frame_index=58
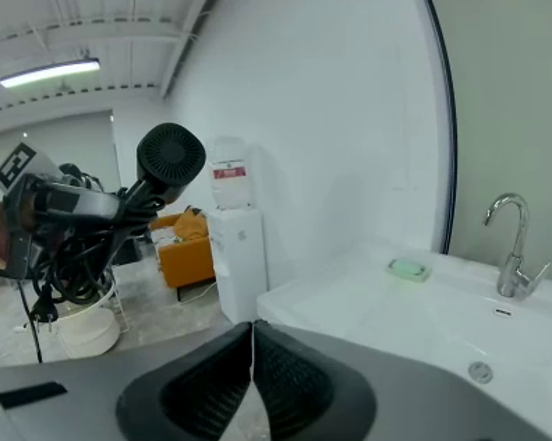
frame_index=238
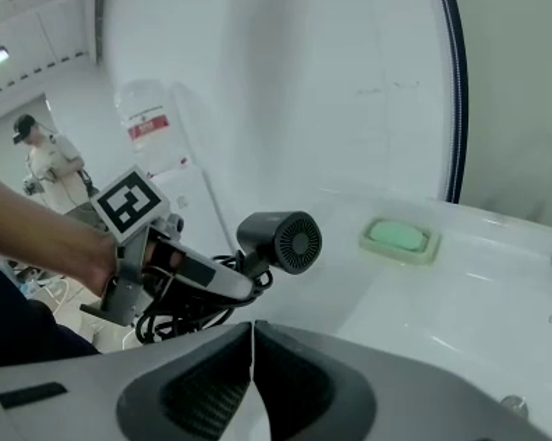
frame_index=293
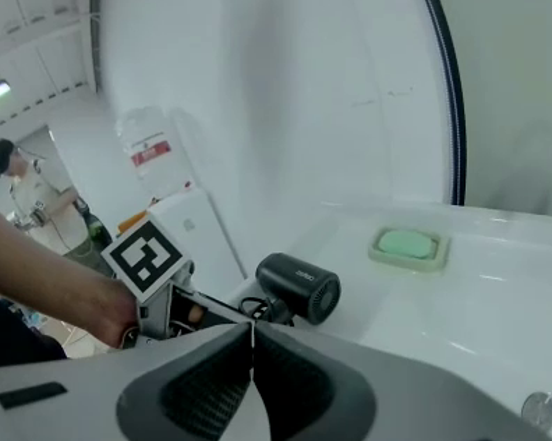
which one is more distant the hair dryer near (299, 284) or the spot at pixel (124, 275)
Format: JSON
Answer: {"result": "hair dryer near (299, 284)"}
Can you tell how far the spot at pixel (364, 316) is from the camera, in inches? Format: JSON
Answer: {"result_in": 11}
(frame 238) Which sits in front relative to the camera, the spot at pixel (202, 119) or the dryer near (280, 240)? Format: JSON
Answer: {"result": "dryer near (280, 240)"}
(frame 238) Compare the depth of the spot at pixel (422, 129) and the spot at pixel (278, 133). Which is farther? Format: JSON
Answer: {"result": "spot at pixel (278, 133)"}
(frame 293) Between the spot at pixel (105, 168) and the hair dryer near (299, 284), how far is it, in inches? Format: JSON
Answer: {"result_in": 140}
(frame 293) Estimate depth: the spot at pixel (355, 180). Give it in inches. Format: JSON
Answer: {"result_in": 17}
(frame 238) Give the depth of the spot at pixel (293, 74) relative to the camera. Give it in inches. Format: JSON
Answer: {"result_in": 16}
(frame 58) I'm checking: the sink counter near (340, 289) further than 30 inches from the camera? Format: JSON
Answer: {"result": false}
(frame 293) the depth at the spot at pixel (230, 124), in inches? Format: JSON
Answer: {"result_in": 25}
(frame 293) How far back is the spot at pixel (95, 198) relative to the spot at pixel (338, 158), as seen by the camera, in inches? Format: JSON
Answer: {"result_in": 82}
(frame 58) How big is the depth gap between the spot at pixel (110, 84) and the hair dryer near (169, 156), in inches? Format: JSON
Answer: {"result_in": 85}
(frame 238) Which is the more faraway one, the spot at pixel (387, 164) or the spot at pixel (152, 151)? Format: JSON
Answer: {"result": "spot at pixel (152, 151)"}
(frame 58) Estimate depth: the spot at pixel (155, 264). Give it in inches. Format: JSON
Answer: {"result_in": 96}
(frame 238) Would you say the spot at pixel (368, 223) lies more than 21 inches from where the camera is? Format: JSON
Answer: {"result": false}
